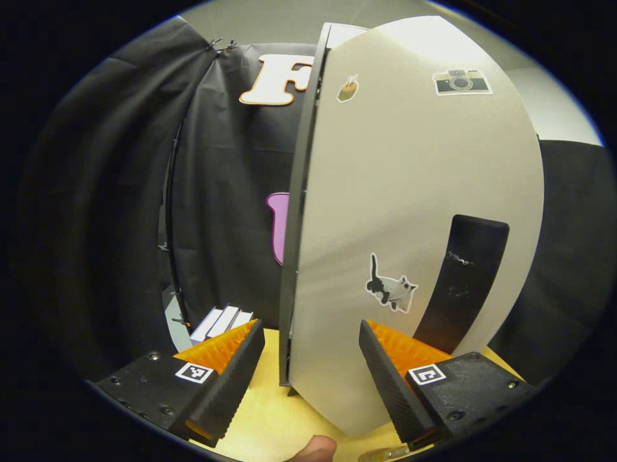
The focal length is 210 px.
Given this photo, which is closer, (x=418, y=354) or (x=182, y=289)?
(x=418, y=354)

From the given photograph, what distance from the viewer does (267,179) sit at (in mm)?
594

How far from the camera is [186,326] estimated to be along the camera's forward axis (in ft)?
1.994

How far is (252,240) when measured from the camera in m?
0.632

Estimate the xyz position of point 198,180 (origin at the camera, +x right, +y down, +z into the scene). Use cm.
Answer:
(-34.6, -18.1, 56.4)

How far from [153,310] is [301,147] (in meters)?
0.701

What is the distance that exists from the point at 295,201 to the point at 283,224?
36.1 cm

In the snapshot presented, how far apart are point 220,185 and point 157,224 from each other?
0.246 m

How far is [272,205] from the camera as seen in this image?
0.610 metres

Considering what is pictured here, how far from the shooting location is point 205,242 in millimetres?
605

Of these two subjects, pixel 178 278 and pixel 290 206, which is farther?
pixel 178 278

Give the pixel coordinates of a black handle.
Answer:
[464, 282]

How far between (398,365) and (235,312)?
1.559 ft

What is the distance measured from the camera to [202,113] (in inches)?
20.27

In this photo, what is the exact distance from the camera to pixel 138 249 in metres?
0.447

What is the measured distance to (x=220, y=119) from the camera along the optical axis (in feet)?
1.785

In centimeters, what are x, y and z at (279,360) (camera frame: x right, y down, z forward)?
(-5.9, 28.9, 32.5)

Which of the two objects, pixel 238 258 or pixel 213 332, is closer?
pixel 213 332
